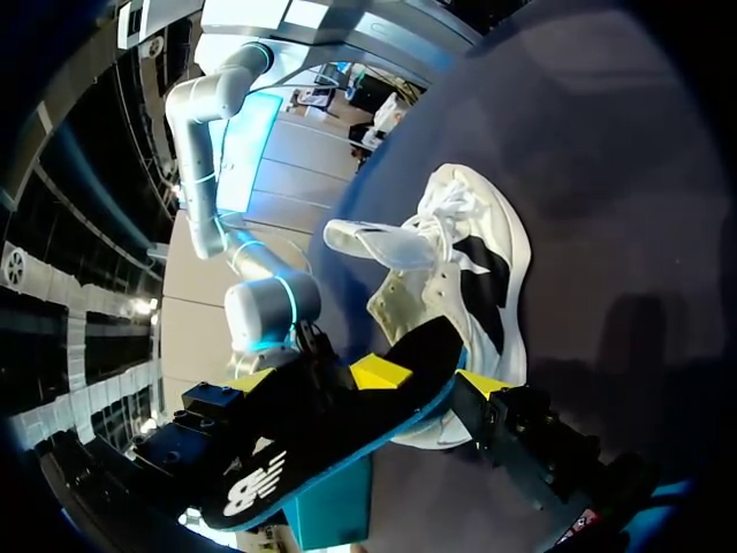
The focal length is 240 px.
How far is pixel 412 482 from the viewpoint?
0.836 ft

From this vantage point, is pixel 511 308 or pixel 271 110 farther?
pixel 271 110

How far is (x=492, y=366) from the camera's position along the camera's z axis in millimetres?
153

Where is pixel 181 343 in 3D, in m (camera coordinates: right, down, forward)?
(-1.707, 0.569, 1.717)

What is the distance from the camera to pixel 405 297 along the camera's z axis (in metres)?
0.20

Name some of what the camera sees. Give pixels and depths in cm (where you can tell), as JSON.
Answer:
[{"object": "shoe", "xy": [466, 259], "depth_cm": 17.8}, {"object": "insole", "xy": [335, 432]}]

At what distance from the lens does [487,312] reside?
0.16 metres

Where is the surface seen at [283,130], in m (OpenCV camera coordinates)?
(-0.957, -1.753, 2.312)

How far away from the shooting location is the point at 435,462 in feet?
0.77

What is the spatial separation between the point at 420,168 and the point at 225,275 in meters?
2.07

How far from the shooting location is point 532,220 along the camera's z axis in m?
0.19

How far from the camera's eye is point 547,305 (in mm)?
168

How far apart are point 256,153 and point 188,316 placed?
1.54 m

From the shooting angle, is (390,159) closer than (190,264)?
Yes

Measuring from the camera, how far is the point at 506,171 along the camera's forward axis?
0.22 metres

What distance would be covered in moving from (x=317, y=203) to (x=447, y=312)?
2.52 meters

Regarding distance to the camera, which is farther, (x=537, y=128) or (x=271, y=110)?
(x=271, y=110)

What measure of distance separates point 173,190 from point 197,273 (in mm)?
5393
